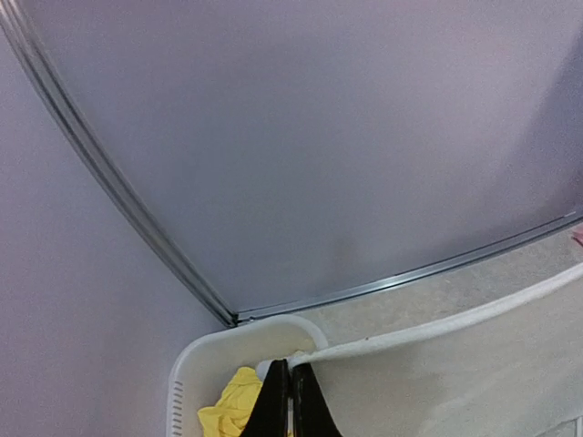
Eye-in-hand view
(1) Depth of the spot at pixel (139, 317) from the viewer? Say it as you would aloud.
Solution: forty-six centimetres
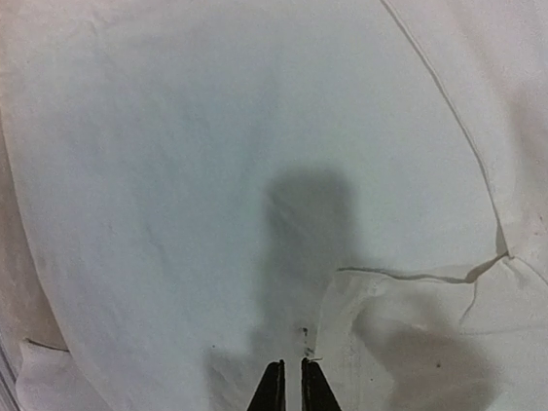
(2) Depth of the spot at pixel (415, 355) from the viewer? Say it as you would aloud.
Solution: fourteen centimetres
